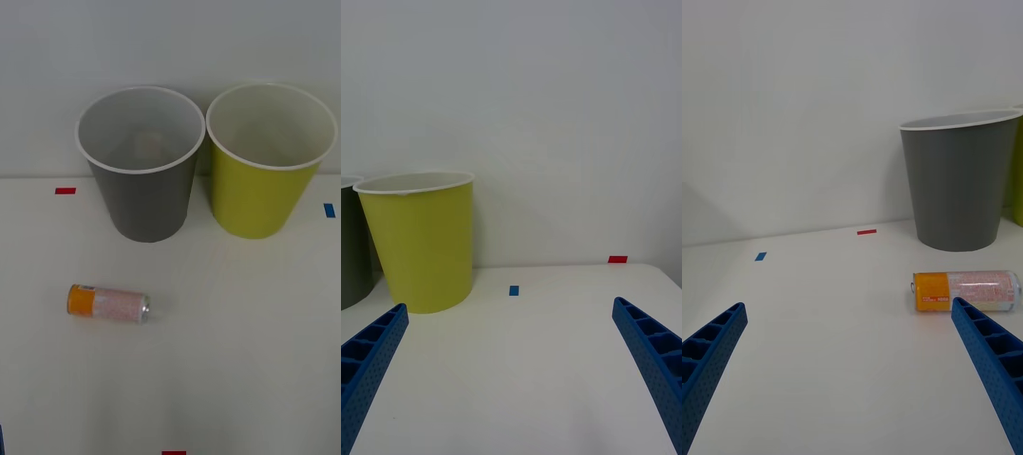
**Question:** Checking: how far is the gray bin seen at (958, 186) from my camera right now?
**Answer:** The gray bin seen at (958, 186) lies at roughly 0.461 metres from the camera.

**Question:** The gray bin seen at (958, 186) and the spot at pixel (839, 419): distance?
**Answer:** The Euclidean distance from the gray bin seen at (958, 186) to the spot at pixel (839, 419) measures 0.370 metres.

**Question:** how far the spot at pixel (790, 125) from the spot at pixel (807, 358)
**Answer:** Measured in 3D, the distance from the spot at pixel (790, 125) to the spot at pixel (807, 358) is 0.464 metres.

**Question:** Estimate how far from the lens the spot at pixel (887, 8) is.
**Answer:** Seen from the camera, the spot at pixel (887, 8) lies at a depth of 0.511 metres.

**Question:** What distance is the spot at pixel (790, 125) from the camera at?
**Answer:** The scene depth at the spot at pixel (790, 125) is 0.599 metres.

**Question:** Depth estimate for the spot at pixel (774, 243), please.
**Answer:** The distance from the camera to the spot at pixel (774, 243) comes out to 0.677 metres.

